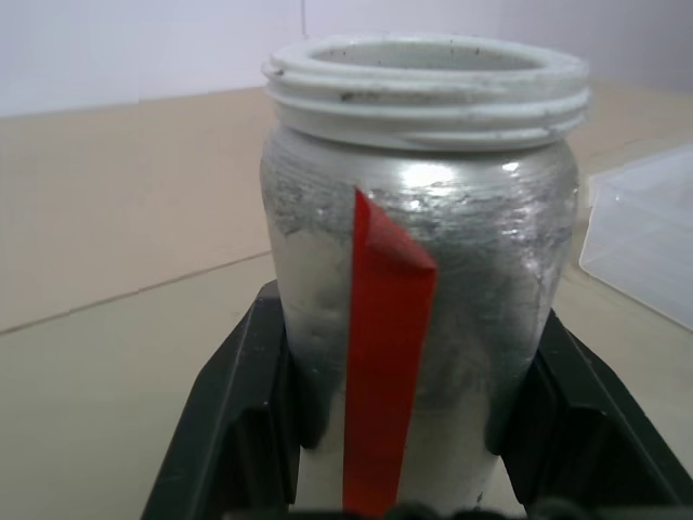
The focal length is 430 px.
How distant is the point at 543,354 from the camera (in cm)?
6.6

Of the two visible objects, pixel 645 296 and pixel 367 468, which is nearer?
pixel 367 468

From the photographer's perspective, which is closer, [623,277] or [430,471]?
[430,471]

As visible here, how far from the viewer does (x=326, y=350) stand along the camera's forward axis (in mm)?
61

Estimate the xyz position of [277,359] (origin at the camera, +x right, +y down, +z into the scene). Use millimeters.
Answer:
(-11, 15, 64)

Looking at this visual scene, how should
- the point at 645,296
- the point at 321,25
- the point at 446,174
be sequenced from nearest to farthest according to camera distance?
the point at 446,174
the point at 645,296
the point at 321,25

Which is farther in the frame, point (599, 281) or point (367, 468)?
point (599, 281)

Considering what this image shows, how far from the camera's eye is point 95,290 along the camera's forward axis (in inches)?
7.94

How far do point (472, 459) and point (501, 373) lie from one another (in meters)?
0.02

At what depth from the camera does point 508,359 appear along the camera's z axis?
61 mm

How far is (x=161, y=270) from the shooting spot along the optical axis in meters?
0.22

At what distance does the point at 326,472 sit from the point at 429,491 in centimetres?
1.8

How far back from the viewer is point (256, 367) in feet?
0.20

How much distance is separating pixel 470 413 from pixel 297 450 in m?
0.03

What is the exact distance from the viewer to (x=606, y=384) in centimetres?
6.2

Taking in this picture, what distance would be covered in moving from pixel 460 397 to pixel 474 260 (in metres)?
0.02

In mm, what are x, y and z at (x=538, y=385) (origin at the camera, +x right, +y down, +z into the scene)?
(28, 19, 63)

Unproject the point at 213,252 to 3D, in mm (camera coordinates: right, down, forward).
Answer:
(-73, -3, 231)

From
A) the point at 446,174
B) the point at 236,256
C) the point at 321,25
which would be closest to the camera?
the point at 446,174

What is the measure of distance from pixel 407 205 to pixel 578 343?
0.132 ft

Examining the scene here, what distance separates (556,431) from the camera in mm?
61

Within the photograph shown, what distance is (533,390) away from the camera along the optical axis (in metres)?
0.07

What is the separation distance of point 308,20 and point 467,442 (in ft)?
2.08
